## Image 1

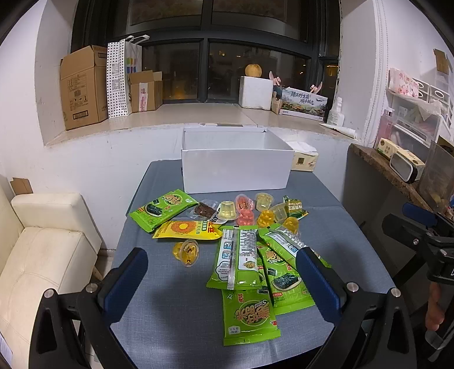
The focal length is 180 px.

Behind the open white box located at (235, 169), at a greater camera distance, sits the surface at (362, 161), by 12.0 inches.
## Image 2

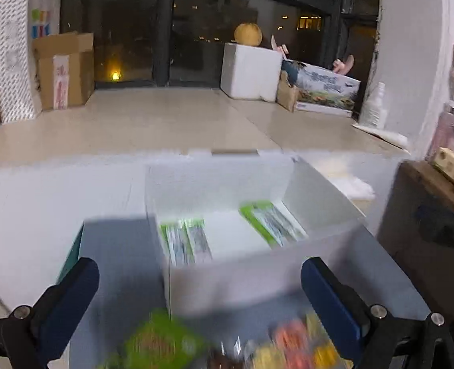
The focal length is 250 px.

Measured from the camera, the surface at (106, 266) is 12.8 inches away.
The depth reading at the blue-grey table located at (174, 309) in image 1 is 8.2 inches.
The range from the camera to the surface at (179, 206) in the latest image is 16.9 inches.
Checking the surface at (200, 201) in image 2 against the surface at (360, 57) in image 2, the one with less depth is the surface at (200, 201) in image 2.
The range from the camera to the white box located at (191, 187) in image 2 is 16.5 inches.
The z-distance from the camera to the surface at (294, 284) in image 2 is 13.1 inches.
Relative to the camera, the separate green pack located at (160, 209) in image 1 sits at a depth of 14.5 inches.
